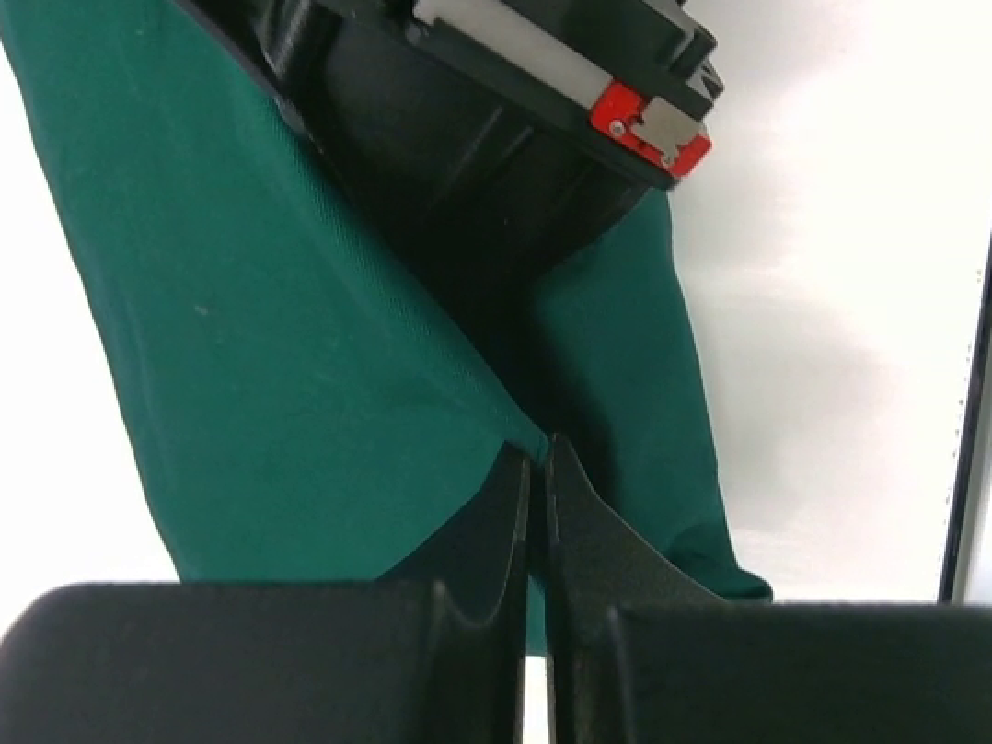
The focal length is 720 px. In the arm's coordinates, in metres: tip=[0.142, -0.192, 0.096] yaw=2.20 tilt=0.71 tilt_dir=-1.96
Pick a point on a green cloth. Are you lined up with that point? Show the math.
Green cloth: pixel (315, 415)
Where the gripper would land if lowered vertically: (600, 401)
Offset right in the picture ≈ -0.081 m
Offset up in the picture ≈ -0.013 m
Picture right, in the arm's axes = (cos(yaw), sin(yaw)) = (cos(2.20), sin(2.20)) = (-0.589, 0.808)
Picture up, in the arm's axes = (-sin(yaw), cos(yaw)) = (-0.808, -0.589)
Move = offset right × picture right + offset up × picture up = -0.081 × (-0.589, 0.808) + (-0.013) × (-0.808, -0.589) = (0.058, -0.058) m
Goal = tip + move = (0.142, -0.192) + (0.058, -0.058) = (0.200, -0.250) m
Length of the move = √(0.058² + (-0.058)²) = 0.082 m
Lined up (within 0.02 m)? 0.082 ≥ 0.02, so no
